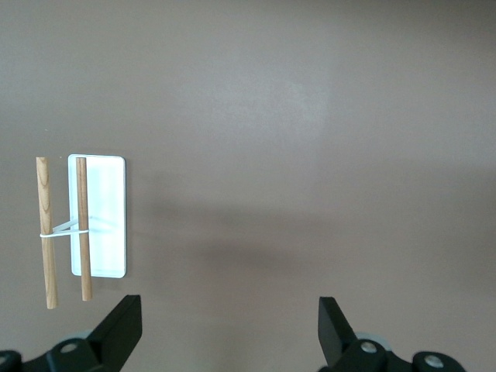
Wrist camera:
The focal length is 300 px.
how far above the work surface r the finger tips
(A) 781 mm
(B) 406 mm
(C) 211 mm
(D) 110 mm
(B)
